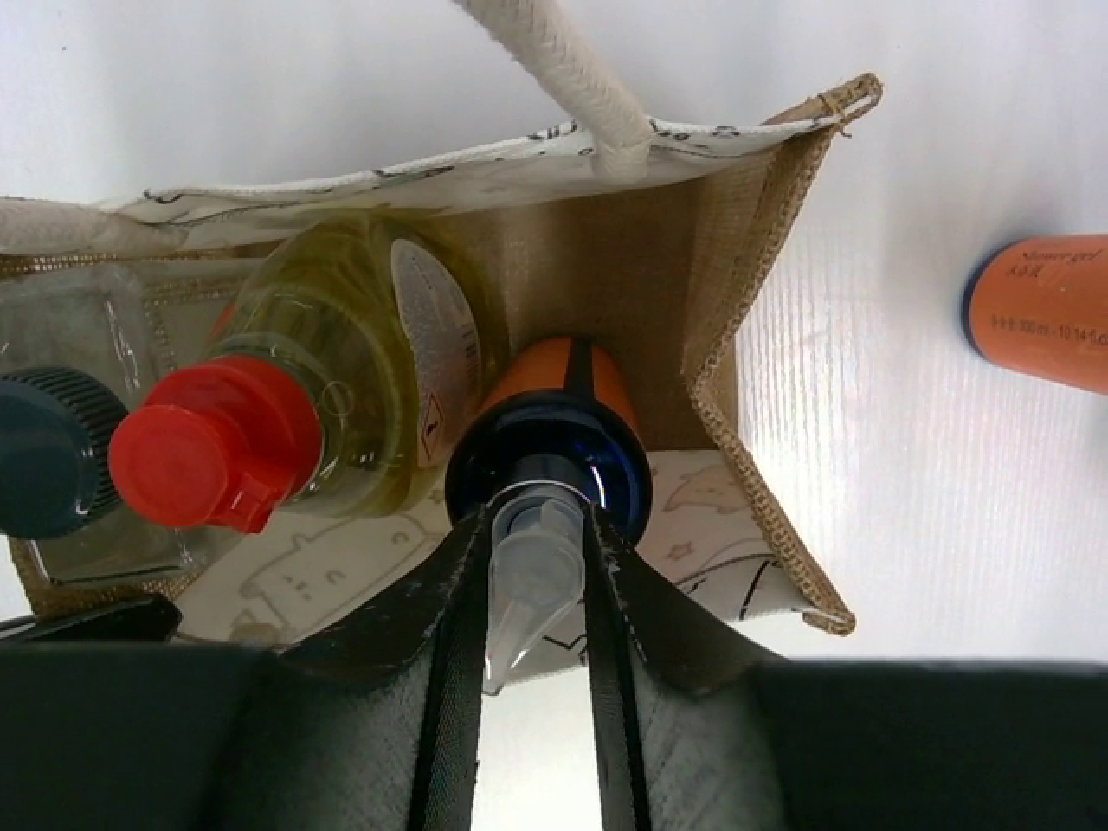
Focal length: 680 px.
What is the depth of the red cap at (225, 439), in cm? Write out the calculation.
Actual size: about 3.3 cm
Edges: (150, 520), (286, 374)
Size in the image = sqrt((286 - 150)^2 + (520 - 374)^2) = 200 px
Distance from the camera = focal length * actual size / size in the image = 680 * 3.3 / 200 = 11.2 cm
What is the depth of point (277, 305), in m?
0.14
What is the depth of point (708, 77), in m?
0.28
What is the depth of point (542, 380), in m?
0.20
